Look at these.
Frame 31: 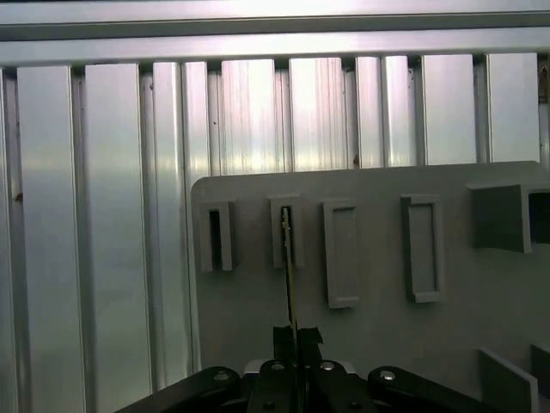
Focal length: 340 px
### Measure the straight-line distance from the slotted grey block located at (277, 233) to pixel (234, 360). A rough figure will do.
About 0.08 m.

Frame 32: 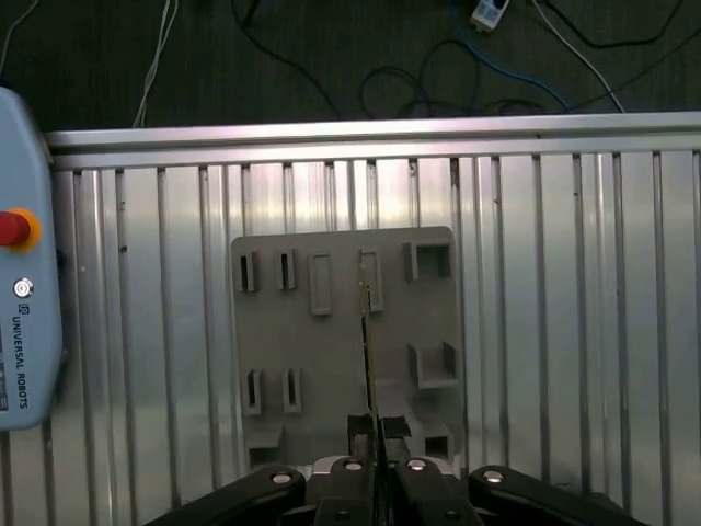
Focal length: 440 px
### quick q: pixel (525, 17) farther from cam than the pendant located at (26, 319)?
Yes.

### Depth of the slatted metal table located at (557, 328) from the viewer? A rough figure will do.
About 0.42 m.

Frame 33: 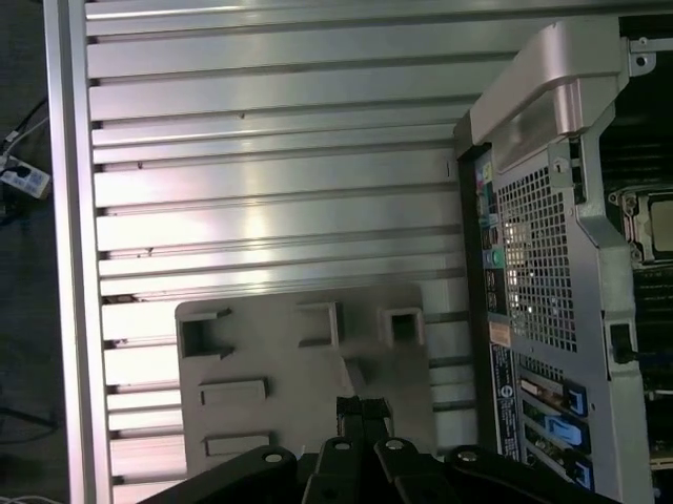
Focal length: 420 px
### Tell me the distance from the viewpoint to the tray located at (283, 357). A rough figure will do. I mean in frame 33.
About 0.36 m.

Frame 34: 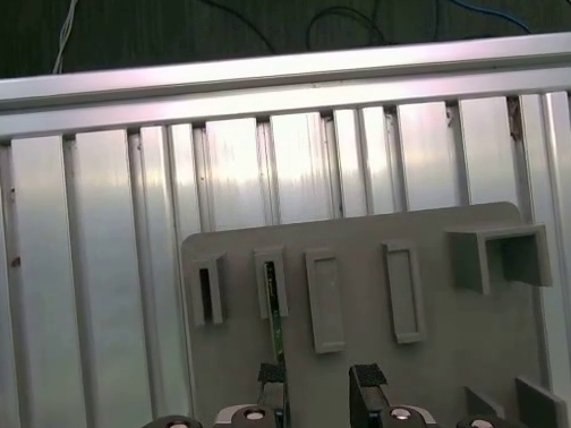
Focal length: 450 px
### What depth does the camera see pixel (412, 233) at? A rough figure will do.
About 0.27 m.

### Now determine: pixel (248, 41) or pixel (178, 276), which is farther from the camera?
Pixel (248, 41).

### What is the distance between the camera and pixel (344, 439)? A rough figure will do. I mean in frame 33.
About 0.12 m.

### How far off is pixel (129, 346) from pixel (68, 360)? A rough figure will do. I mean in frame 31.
About 0.04 m.

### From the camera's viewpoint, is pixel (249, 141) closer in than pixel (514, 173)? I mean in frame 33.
No.

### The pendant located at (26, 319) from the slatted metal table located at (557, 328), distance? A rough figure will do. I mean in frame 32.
About 0.48 m.

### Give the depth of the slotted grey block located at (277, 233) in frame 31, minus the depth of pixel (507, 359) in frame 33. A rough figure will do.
-0.18 m.

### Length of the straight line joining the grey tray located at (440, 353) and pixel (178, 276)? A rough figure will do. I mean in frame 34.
About 0.17 m.

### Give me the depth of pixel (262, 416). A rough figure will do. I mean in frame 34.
About 0.11 m.

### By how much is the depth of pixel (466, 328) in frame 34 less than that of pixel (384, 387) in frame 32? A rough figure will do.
0.13 m.

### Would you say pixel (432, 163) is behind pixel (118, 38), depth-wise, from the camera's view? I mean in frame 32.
No.

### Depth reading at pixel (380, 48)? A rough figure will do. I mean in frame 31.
About 0.20 m.

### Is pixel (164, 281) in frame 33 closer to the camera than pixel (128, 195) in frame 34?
No.

